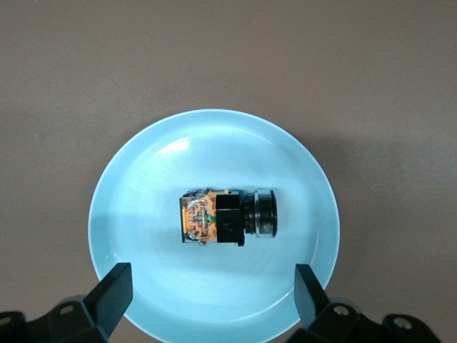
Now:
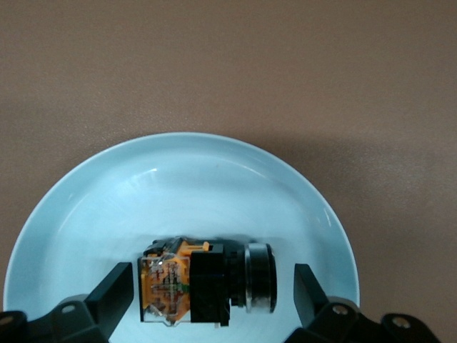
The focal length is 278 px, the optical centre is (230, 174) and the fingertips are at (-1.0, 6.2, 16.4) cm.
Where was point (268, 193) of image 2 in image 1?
[272, 154]
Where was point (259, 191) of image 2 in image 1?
[266, 153]
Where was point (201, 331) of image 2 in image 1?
[224, 248]
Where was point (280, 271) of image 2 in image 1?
[279, 208]
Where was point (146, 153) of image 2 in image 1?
[181, 126]
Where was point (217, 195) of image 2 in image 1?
[233, 156]
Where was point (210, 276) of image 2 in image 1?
[230, 210]
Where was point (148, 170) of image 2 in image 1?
[182, 139]
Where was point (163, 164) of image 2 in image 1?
[193, 134]
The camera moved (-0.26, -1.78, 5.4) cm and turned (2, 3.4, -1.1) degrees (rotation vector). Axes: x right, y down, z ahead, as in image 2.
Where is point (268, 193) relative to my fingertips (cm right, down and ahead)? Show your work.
Match in image 1: (272, 154)
Lens distortion: small
With the camera's turn undone = (272, 154) rotated by (-2, -3.4, 1.1) degrees = (255, 164)
Shift in y = 164 - 193 = -29 px
Pixels from centre = 164 - 174 = -10 px
Depth = (focal length * move down - pixels from centre * move ahead) / shift = (278 * (-1.78) - (-10) * 5.4) / (-29) = (-494.84 - (-54)) / (-29) = -440.84 / (-29) = 15.2 cm
Right of the camera = (x - centre x) * depth / focal length = (268 - 230) * 15.2 / 278 = 2.1 cm
Down from the camera = (y - centre y) * depth / focal length = (193 - 174) * 15.2 / 278 = 1.0 cm
Offset = (right, down, depth) - fingertips = (2.1, 1.0, 15.2) - (-1.0, 6.2, 16.4) = (3.1, -5.2, -1.2) cm
Is that point where the fingertips would close? no
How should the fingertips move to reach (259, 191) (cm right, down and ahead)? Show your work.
Match in image 1: (266, 153)
Lens distortion: small
With the camera's turn undone = (266, 153) rotated by (-2, -3.4, 1.1) degrees = (250, 163)
Shift in y = 163 - 191 = -28 px
Pixels from centre = 163 - 174 = -11 px
Depth = (focal length * move down - pixels from centre * move ahead) / shift = (278 * (-1.78) - (-11) * 5.4) / (-28) = (-494.84 - (-59.4)) / (-28) = -435.44 / (-28) = 15.6 cm
Right of the camera = (x - centre x) * depth / focal length = (259 - 230) * 15.6 / 278 = 1.6 cm
Down from the camera = (y - centre y) * depth / focal length = (191 - 174) * 15.6 / 278 = 1.0 cm
Offset = (right, down, depth) - fingertips = (1.6, 1.0, 15.6) - (-1.0, 6.2, 16.4) = (2.6, -5.2, -0.8) cm
Is that point where the fingertips would close? no
